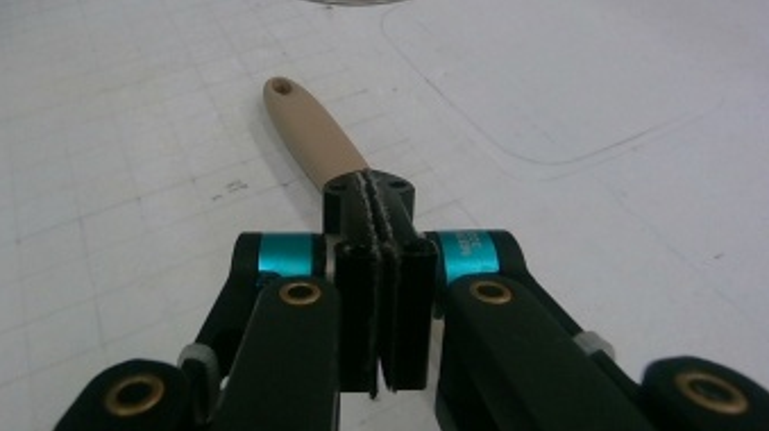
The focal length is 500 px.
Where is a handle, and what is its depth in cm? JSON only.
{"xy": [320, 146], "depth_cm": 20.0}
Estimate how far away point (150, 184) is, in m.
0.209
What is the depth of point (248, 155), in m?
0.219
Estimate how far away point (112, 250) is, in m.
0.189
